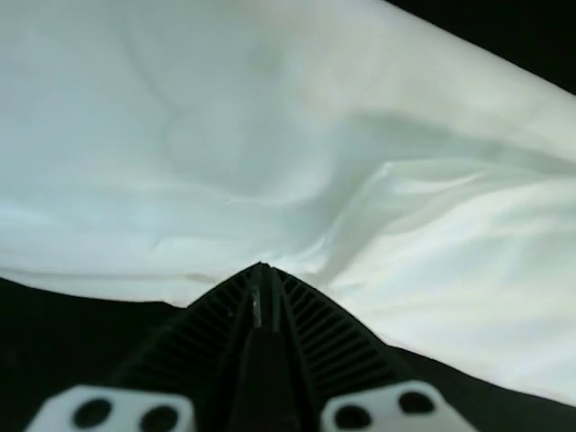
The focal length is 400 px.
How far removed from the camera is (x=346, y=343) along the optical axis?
0.293 ft

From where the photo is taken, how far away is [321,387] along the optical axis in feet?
0.256

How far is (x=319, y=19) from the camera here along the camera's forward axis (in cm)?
13.9

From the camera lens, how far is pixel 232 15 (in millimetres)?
139

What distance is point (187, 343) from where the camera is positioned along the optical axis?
3.52 inches

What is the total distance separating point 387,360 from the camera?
0.085 meters

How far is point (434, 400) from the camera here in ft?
0.244
